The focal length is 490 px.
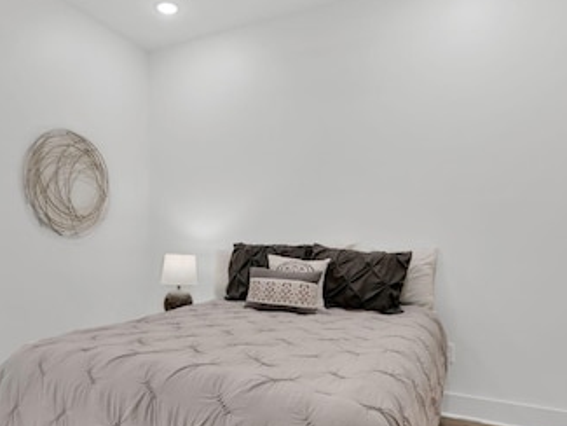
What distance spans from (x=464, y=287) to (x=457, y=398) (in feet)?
2.27

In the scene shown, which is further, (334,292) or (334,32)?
(334,32)

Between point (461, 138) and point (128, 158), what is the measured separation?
8.38 feet

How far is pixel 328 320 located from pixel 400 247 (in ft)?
3.15

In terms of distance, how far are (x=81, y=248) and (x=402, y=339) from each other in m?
2.45

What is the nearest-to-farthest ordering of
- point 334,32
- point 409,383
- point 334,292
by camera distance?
point 409,383
point 334,292
point 334,32

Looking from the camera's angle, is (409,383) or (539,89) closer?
(409,383)

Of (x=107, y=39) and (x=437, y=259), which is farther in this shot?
(x=107, y=39)

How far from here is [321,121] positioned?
11.9ft

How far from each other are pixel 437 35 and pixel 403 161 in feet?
2.72

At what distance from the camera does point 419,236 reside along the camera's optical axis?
3.26m

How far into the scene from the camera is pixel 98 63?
373 centimetres

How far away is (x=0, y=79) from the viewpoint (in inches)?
115

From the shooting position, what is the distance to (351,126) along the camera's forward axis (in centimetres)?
353

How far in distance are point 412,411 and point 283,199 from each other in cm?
228

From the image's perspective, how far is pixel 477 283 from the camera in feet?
10.2

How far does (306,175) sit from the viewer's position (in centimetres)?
364

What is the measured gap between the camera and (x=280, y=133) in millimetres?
3757

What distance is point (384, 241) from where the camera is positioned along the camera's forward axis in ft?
11.0

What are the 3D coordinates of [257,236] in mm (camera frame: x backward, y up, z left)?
(-3775, -189, 217)

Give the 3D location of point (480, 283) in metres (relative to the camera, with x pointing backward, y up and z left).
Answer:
(-3.11, -0.44, -1.19)

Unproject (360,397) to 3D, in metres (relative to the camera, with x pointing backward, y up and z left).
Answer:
(-1.40, -0.53, -0.21)

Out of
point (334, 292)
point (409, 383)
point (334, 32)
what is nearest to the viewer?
point (409, 383)
